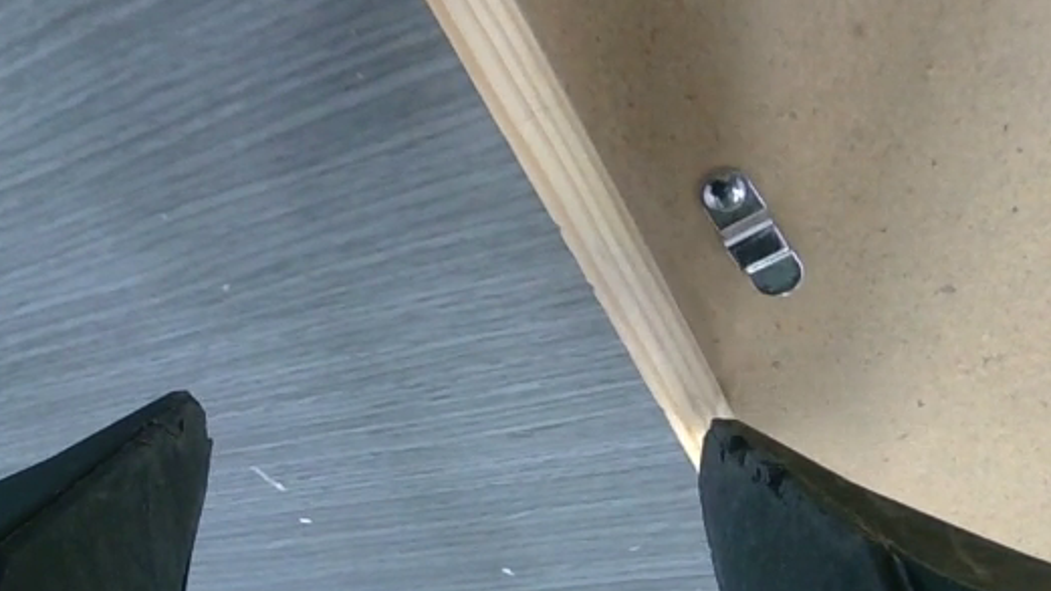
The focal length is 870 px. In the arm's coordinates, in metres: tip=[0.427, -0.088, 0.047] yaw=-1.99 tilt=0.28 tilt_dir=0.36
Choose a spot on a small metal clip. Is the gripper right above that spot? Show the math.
Small metal clip: at (755, 243)
Where the gripper would land: (489, 314)
Error right in the image ≈ 0.044 m
Error up in the image ≈ 0.034 m
Image right, in the arm's axes = (cos(yaw), sin(yaw)) = (cos(-1.99), sin(-1.99)) = (-0.407, -0.913)
Image up, in the arm's axes = (-sin(yaw), cos(yaw)) = (0.913, -0.407)
Move = error right × image right + error up × image up = 0.044 × (-0.407, -0.913) + 0.034 × (0.913, -0.407) = (0.013, -0.054) m
Goal = tip + move = (0.427, -0.088) + (0.013, -0.054) = (0.440, -0.142) m
Distance to move = √(0.013² + (-0.054)²) = 0.056 m
Lined up (within 0.02 m)? 0.056 ≥ 0.02, so no
